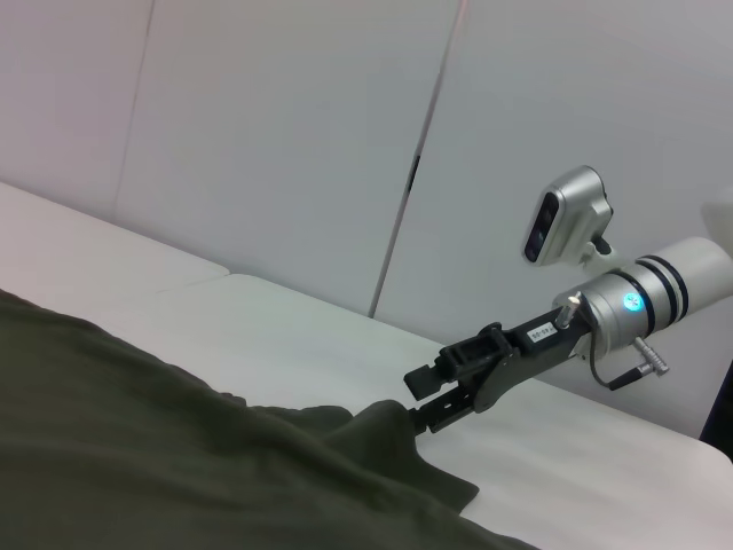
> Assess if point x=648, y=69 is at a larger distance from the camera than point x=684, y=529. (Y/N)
Y.
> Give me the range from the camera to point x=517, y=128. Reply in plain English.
Close to 758 mm.
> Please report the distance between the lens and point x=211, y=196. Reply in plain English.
About 896 mm.
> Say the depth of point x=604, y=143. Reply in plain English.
Its depth is about 733 mm.
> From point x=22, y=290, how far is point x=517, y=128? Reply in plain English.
Around 517 mm.
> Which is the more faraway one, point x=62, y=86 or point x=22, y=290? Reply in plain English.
My answer is point x=62, y=86.
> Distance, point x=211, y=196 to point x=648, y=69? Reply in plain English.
Around 526 mm.
